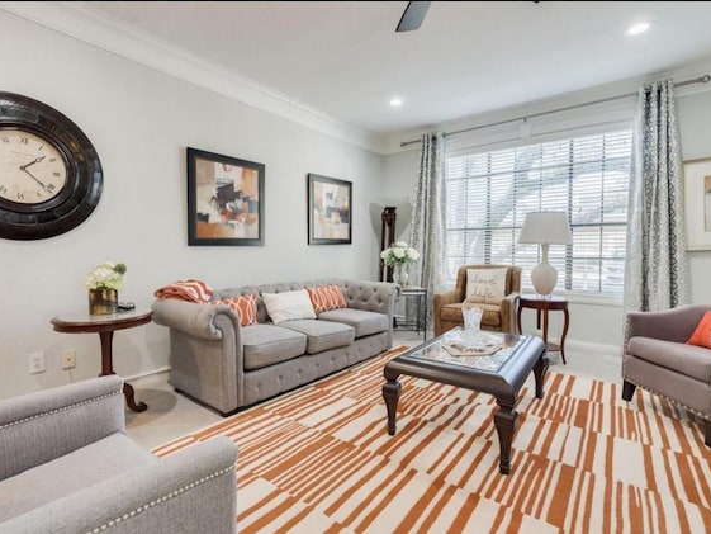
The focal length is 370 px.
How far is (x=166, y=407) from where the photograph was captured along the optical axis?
7.74 ft

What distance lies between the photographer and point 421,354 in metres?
2.23

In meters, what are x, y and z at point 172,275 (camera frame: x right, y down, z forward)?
(-1.45, 0.07, 2.88)

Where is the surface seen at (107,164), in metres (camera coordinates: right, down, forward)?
(-1.70, -0.70, 2.47)

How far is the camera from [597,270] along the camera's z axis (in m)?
3.81

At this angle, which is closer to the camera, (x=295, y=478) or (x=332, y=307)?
(x=295, y=478)

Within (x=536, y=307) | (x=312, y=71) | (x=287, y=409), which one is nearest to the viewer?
(x=287, y=409)

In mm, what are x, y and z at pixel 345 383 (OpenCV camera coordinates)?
(-82, 884, 2818)

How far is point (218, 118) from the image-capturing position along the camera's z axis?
311 cm

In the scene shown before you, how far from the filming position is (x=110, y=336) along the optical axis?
2166mm

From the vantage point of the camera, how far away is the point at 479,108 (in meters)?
3.95

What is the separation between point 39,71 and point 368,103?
2.61 meters

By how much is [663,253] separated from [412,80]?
258 cm

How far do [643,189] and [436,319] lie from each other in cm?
215

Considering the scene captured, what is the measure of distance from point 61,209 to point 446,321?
10.6ft

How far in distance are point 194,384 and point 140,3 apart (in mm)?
2415

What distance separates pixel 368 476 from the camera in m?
1.72

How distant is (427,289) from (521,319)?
107 cm

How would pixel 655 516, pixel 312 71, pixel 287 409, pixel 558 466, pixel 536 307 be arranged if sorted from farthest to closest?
pixel 536 307, pixel 312 71, pixel 287 409, pixel 558 466, pixel 655 516

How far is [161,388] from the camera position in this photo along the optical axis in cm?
265

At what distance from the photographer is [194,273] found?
9.93 ft

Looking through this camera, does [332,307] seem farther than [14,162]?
Yes

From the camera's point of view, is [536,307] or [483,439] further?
[536,307]
